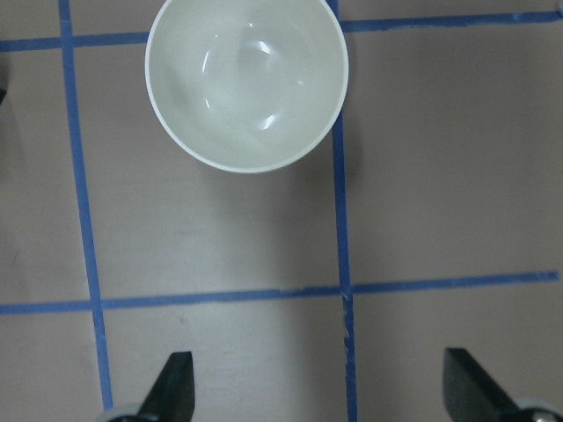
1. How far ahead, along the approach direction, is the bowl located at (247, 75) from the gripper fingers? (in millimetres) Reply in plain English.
The approach-axis offset between the TCP and the bowl located at (247, 75) is 229 mm.
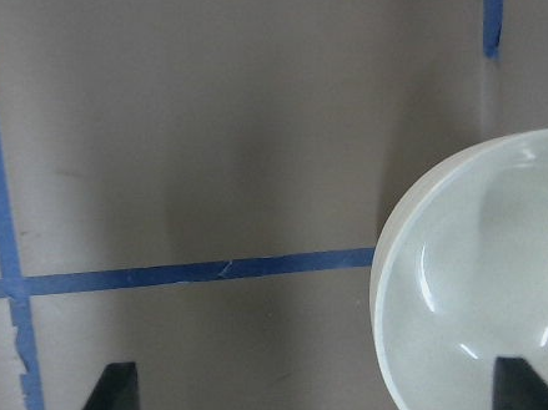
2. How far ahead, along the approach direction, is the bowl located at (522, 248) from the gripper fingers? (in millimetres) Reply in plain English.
The approach-axis offset between the TCP and the bowl located at (522, 248) is 142 mm.
